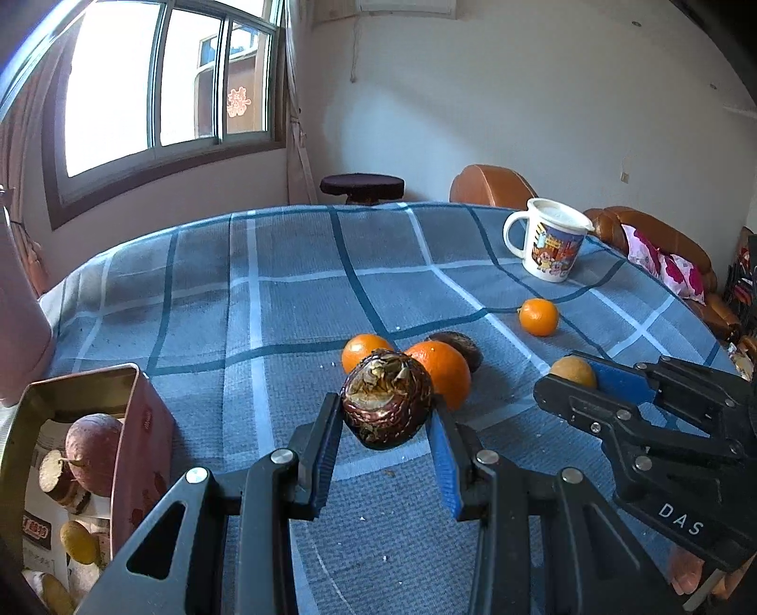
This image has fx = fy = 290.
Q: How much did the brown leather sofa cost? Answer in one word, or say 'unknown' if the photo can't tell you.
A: Unknown
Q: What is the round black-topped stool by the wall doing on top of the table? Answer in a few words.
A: It's behind the table, not on it.
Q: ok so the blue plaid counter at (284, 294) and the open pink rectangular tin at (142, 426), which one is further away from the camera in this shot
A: The blue plaid counter
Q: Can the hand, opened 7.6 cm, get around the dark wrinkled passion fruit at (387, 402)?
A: Yes
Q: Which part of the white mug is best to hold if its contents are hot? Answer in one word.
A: Handle
